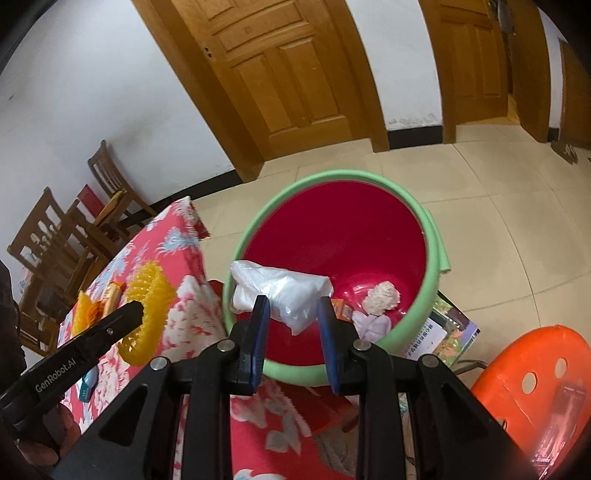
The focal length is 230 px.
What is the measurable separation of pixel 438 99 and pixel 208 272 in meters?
1.547

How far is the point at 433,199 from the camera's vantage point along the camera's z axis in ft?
2.786

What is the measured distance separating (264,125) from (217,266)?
96.3 cm

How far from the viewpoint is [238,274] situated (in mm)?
143

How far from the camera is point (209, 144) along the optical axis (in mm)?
1316

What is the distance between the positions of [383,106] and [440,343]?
1.133 m

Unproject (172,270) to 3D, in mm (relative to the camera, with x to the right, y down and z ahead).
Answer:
(-165, 35, 276)

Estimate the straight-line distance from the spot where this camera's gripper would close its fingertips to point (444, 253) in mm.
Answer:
148

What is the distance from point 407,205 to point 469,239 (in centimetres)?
71.3

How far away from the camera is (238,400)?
0.474 ft

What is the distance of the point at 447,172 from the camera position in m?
0.903

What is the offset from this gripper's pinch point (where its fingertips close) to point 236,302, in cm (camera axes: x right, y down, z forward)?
(-3.9, 0.1, 1.4)

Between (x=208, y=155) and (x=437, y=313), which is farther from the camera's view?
(x=208, y=155)

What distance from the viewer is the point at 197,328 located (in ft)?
0.652

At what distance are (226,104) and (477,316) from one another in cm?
166.2

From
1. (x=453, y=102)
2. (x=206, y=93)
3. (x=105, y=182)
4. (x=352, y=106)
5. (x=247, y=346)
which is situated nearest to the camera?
(x=247, y=346)

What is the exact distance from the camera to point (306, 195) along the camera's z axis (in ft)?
1.010

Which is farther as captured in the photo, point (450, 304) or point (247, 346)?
point (450, 304)

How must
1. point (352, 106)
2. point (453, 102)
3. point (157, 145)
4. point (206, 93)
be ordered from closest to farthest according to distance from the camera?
point (453, 102)
point (206, 93)
point (352, 106)
point (157, 145)

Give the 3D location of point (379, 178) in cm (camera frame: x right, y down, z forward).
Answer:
(9.8, -7.7, 24.0)

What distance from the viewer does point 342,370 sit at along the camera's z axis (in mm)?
70

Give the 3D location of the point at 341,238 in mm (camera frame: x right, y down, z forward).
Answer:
(76, -11, 358)

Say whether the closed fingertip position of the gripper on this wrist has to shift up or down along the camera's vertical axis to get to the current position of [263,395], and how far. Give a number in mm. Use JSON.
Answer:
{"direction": "down", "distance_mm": 104}

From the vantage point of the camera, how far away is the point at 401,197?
21.8 cm

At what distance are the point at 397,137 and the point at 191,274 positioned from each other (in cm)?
126.7

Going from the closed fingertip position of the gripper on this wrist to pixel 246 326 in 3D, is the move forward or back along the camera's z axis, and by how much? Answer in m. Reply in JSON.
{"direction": "back", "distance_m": 0.038}

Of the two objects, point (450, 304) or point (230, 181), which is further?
point (230, 181)
